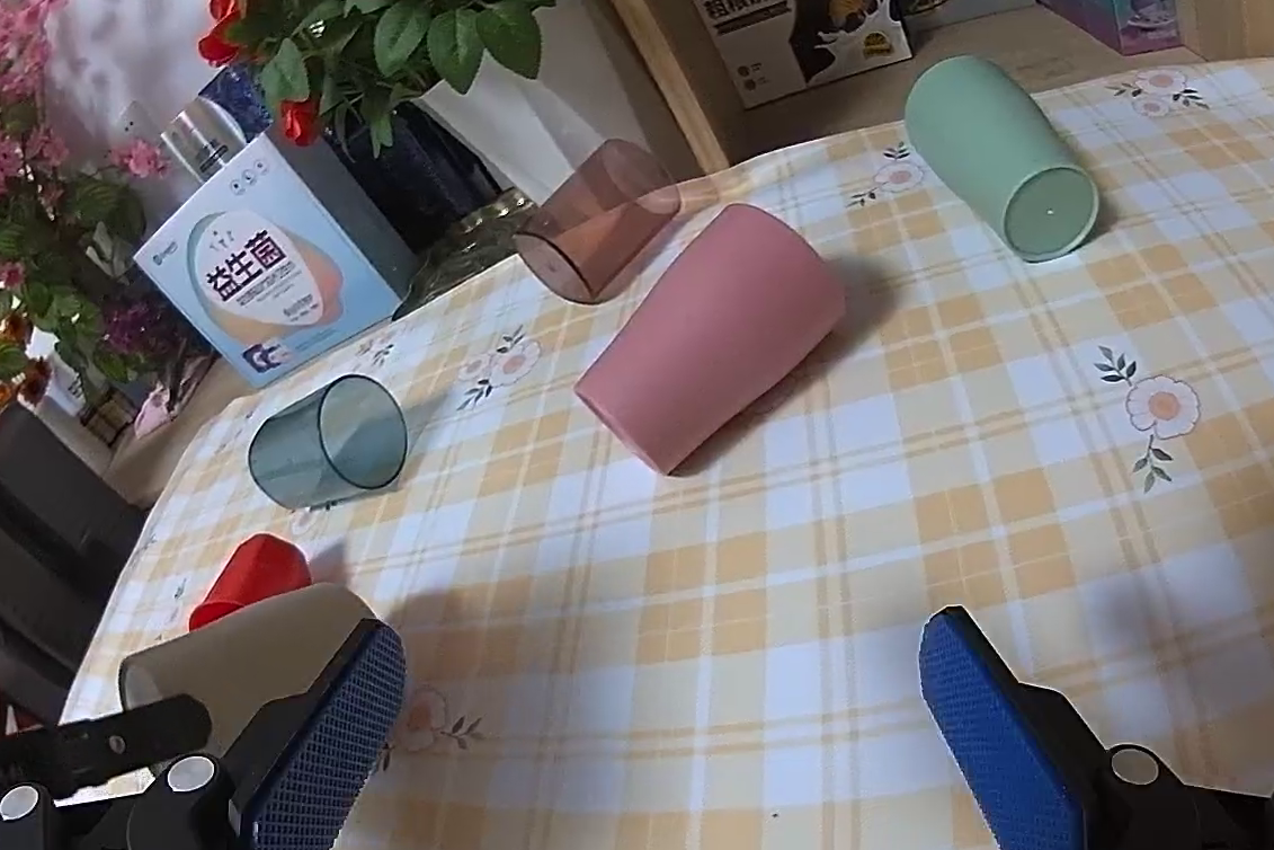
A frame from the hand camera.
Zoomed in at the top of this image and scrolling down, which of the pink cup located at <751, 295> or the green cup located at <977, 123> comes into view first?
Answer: The green cup.
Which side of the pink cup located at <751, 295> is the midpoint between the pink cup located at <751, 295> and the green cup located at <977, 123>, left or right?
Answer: Right.
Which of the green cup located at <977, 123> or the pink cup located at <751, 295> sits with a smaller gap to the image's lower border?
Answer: The pink cup.
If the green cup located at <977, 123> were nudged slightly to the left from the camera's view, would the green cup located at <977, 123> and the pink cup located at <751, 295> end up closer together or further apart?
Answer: Closer together.
